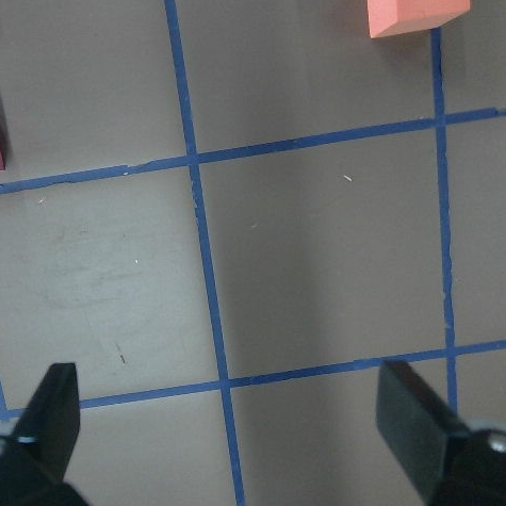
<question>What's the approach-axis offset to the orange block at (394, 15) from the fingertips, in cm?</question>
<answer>28 cm</answer>
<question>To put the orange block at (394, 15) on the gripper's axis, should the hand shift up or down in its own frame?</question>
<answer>up</answer>
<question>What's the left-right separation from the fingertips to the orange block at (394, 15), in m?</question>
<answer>0.14 m right</answer>
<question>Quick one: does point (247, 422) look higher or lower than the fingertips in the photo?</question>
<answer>lower</answer>
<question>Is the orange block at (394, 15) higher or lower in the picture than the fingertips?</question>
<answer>higher</answer>
